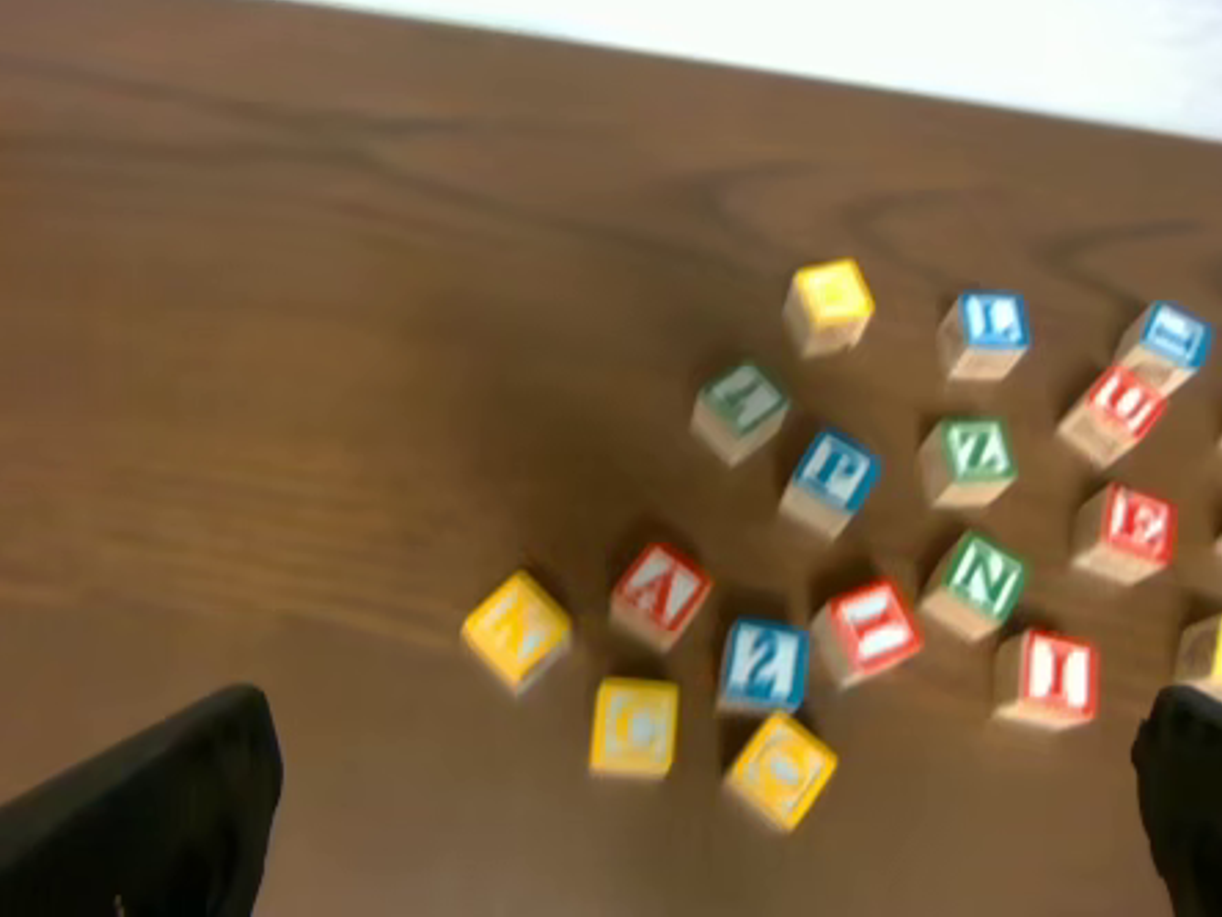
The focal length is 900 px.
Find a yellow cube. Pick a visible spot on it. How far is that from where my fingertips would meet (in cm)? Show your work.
Where the fingertips would meet: pixel (690, 738), depth ≈ 9.5 cm
Yellow cube: pixel (634, 700), depth ≈ 33.3 cm
Forward = object depth - fingertip depth = 33.3 - 9.5 = 23.8 cm
Right of the fingertips ≈ -2.3 cm
Down from the fingertips ≈ 7.0 cm
Total distance = √(forward² + right² + down²) = √(23.8² + (-2.3)² + 7.0²) = 24.9 cm
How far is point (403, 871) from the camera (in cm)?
32.8
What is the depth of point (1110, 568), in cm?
39.6
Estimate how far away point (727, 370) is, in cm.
43.3
